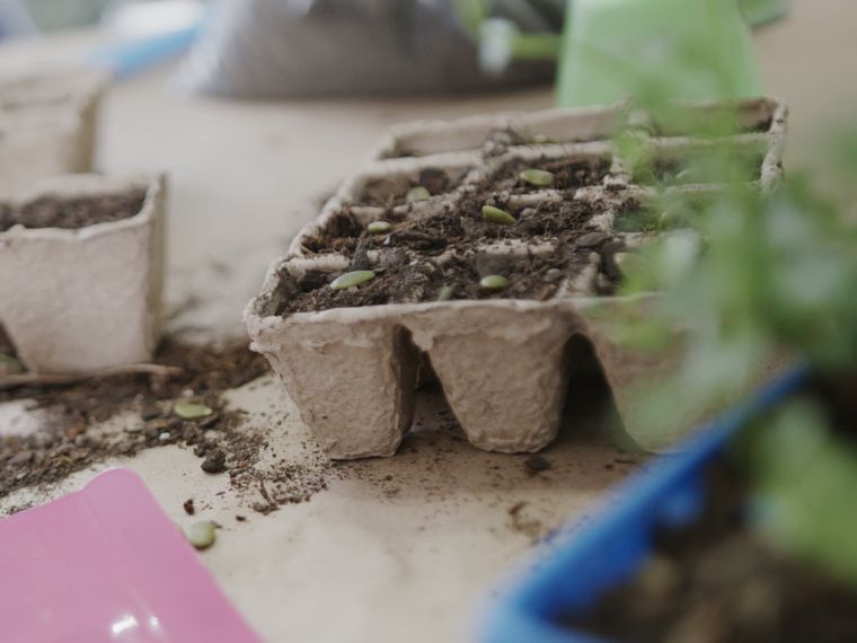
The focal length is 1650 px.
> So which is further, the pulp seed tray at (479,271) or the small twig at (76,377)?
the small twig
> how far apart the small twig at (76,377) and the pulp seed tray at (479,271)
~17.1 cm
